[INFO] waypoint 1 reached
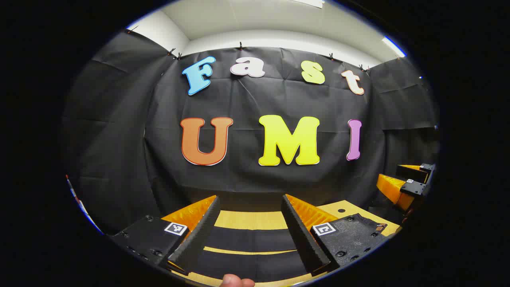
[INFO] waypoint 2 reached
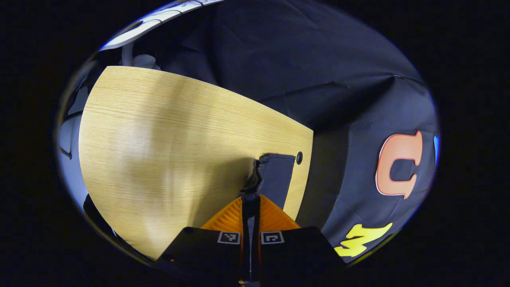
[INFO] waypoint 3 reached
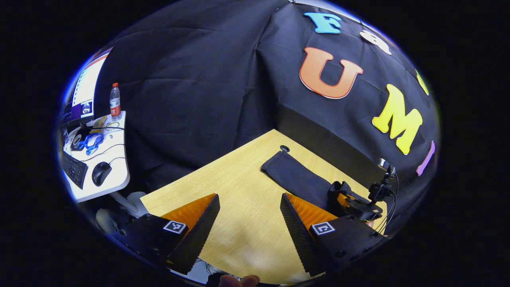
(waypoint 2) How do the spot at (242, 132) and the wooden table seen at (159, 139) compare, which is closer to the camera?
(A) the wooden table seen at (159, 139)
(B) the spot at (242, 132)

(A) the wooden table seen at (159, 139)

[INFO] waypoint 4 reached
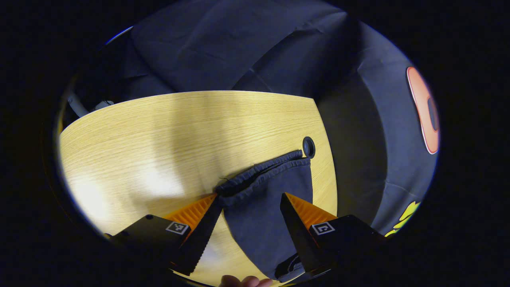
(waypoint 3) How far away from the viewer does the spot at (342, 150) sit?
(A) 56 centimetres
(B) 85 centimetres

(A) 56 centimetres

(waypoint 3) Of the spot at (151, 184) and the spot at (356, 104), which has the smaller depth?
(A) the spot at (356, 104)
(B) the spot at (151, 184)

(A) the spot at (356, 104)

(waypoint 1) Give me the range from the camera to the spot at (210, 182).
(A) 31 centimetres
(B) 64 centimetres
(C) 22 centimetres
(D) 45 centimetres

(B) 64 centimetres

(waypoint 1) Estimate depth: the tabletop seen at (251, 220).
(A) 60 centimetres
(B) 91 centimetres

(A) 60 centimetres

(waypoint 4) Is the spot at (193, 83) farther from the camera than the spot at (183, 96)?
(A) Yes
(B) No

(A) Yes

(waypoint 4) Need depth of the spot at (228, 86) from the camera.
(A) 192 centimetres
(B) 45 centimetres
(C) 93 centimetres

(B) 45 centimetres

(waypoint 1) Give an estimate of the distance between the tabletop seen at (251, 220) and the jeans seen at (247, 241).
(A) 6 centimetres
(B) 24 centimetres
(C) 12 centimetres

(B) 24 centimetres

